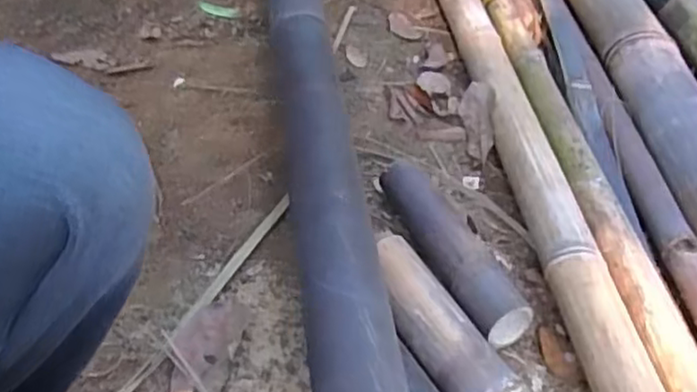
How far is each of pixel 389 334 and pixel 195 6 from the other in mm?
734

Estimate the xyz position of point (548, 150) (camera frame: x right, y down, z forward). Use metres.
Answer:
(0.239, -0.055, 0.818)

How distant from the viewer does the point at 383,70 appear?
3.294 ft

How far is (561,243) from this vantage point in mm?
718

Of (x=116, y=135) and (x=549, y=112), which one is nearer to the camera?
(x=116, y=135)

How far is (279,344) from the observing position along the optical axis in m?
0.694

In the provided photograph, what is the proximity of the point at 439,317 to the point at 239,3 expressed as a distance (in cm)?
67.2

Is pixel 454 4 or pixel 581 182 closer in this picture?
pixel 581 182

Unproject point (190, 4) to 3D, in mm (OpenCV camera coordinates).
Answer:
(-255, -309, 1087)

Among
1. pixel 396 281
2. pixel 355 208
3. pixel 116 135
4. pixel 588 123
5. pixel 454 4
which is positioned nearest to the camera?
pixel 116 135

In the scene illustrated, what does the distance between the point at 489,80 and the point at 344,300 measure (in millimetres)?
474

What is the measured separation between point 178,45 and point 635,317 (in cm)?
71.0

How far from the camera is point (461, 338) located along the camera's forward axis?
64.7 cm

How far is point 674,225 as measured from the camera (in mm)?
798

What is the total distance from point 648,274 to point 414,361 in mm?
251

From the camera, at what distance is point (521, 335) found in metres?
0.724

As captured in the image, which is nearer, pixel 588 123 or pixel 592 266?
pixel 592 266

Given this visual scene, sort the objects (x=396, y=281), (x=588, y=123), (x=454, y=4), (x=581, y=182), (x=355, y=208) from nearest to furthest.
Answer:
(x=355, y=208) < (x=396, y=281) < (x=581, y=182) < (x=588, y=123) < (x=454, y=4)

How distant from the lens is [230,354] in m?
0.666

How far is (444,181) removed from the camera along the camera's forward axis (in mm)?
871

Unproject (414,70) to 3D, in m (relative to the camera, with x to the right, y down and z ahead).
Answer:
(0.099, -0.187, 1.008)

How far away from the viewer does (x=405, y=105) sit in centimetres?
94.7

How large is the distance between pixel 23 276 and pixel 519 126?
66.5 centimetres
